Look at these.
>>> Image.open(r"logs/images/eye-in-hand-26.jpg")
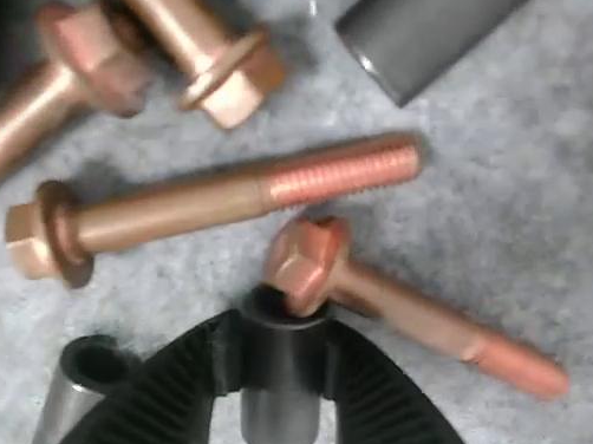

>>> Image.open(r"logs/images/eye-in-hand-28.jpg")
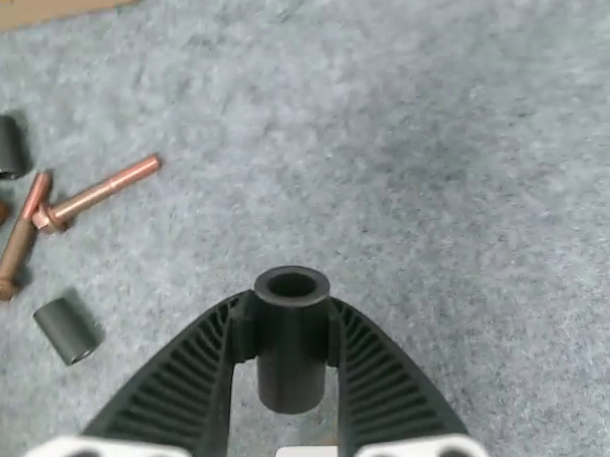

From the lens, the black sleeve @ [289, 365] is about 12.4 cm away.
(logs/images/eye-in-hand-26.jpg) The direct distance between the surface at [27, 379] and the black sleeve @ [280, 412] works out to 6.8 cm.
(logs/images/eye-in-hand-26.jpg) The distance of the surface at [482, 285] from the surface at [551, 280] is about 1.5 cm.
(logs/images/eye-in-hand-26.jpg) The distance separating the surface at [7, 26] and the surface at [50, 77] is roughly 1.9 cm.
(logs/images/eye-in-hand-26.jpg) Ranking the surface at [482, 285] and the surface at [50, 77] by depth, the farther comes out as the surface at [482, 285].
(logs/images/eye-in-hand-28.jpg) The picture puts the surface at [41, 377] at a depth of 25.9 cm.
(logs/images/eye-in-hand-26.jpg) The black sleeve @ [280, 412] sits 11.8 cm from the camera.
